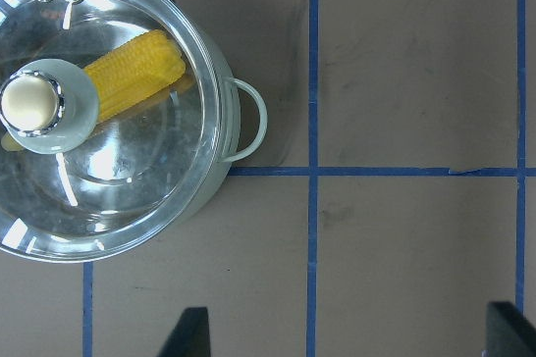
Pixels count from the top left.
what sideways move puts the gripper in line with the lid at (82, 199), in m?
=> left: 0.230 m
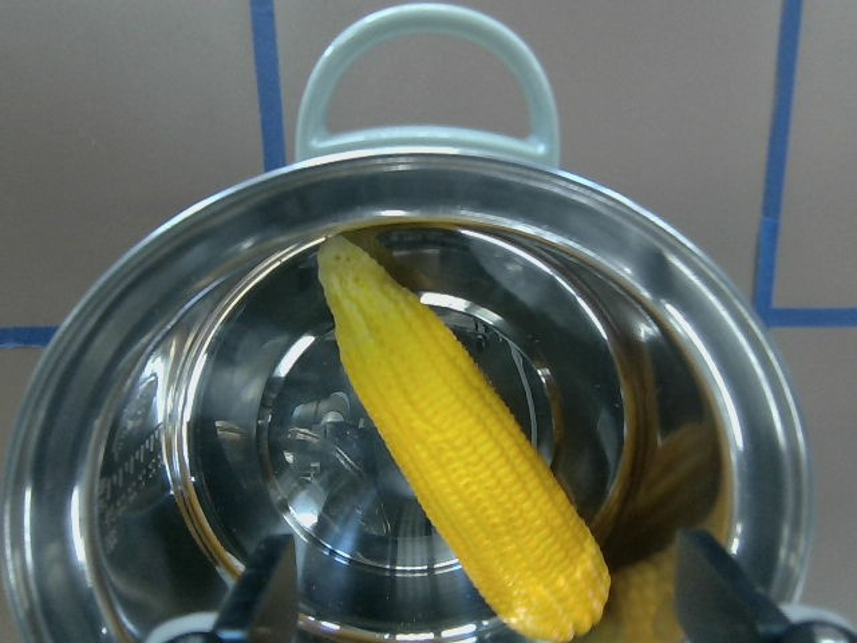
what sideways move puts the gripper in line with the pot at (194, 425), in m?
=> left: 0.110 m
